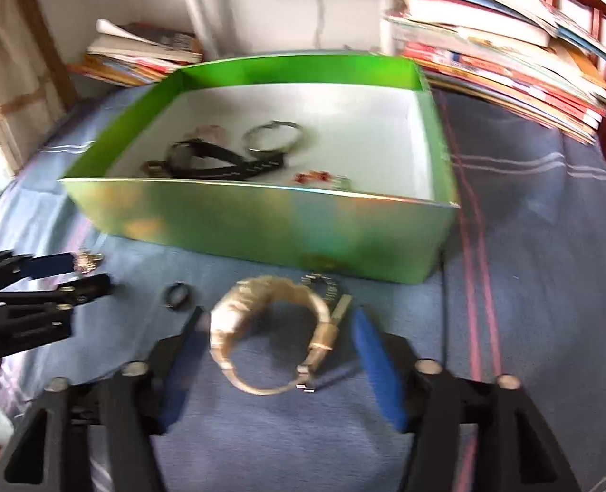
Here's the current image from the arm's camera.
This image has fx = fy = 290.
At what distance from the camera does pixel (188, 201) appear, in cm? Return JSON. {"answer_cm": 15.7}
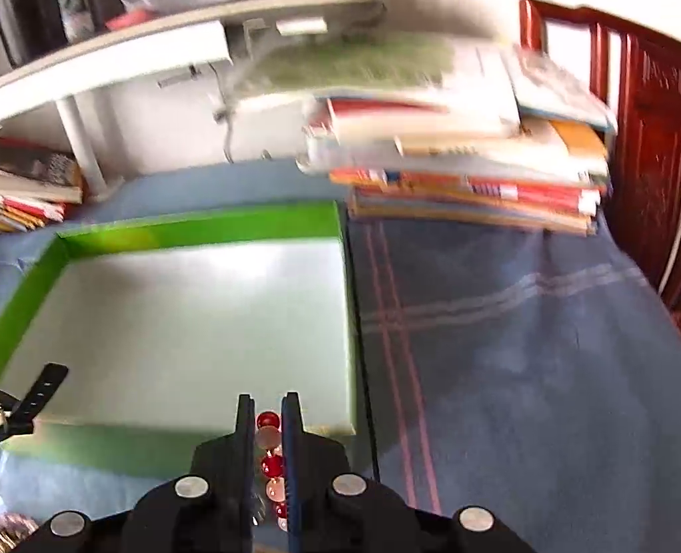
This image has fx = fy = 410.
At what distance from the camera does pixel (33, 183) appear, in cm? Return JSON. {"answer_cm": 45.0}
